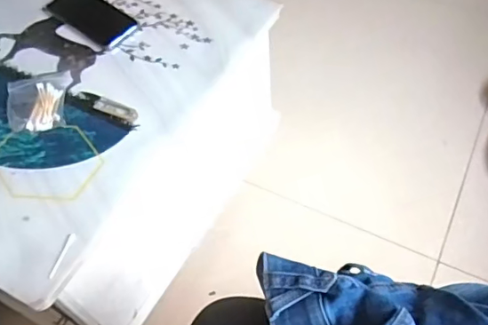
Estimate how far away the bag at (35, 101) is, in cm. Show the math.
Edges: (8, 84), (70, 83)
Real size ≈ 9.2 cm
Apparent size = √((70 - 8)² + (84 - 83)²) = 62 px
Focal length ≈ 500 px
Distance = focal length · real size / apparent size = 500 · 9.2 / 62 = 74.2 cm
